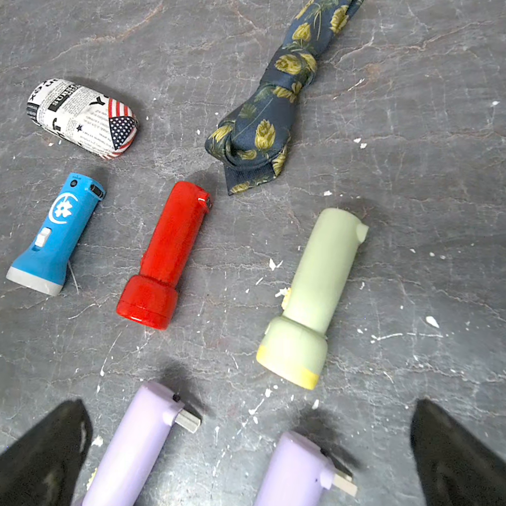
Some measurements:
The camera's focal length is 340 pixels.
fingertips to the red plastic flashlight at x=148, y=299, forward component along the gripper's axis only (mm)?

153 millimetres

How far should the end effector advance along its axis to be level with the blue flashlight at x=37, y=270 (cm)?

19.7 centimetres

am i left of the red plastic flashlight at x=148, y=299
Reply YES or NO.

NO

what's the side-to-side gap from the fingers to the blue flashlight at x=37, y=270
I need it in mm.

Left: 200 millimetres

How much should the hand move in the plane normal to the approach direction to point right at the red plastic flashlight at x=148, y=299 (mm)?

Left: 86 millimetres / down: 83 millimetres

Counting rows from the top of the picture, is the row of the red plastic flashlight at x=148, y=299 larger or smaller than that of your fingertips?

Smaller

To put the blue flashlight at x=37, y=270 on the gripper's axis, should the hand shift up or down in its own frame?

Down

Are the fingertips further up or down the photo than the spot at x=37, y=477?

Up

